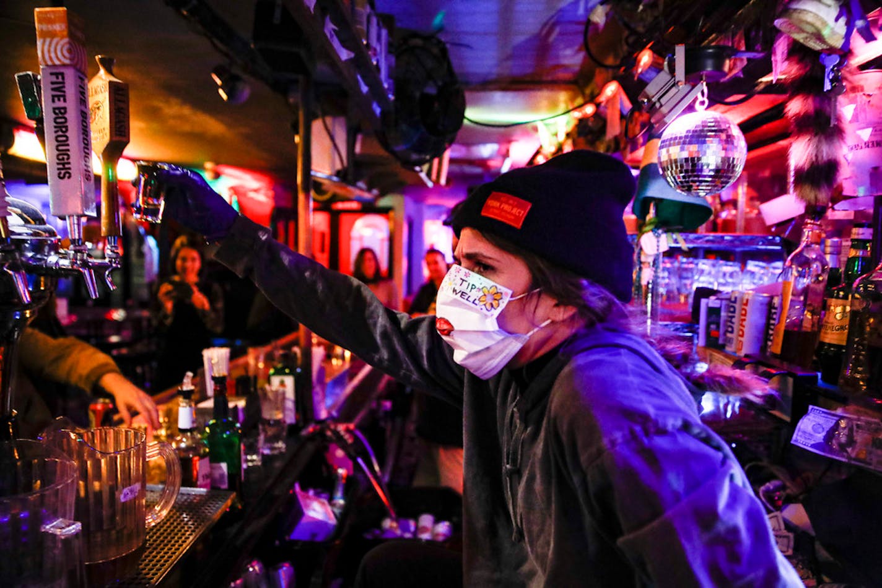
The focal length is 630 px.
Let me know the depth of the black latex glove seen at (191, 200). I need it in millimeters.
around 977 millimeters

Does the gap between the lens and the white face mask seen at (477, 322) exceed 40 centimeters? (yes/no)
yes

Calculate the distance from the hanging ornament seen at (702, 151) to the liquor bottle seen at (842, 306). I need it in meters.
around 0.338 meters

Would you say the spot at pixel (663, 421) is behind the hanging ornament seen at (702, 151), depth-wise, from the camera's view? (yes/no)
no

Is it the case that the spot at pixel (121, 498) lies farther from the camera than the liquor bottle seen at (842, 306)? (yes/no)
no

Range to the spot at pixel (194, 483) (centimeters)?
around 109.2 centimeters

